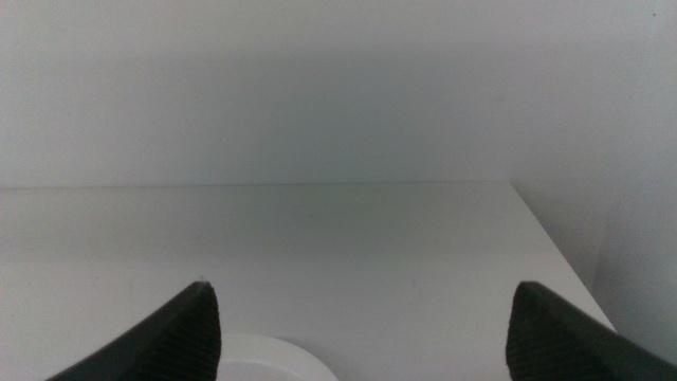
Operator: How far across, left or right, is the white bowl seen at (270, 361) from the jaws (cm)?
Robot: The side-to-side move that centers the gripper on the white bowl seen at (270, 361) is 6 cm left.
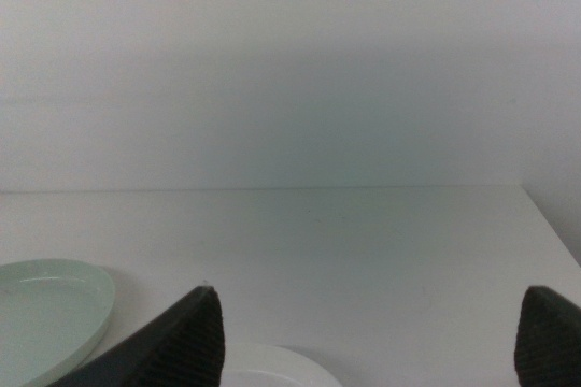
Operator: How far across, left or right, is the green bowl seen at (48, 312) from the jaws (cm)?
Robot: The side-to-side move that centers the gripper on the green bowl seen at (48, 312) is 26 cm left.
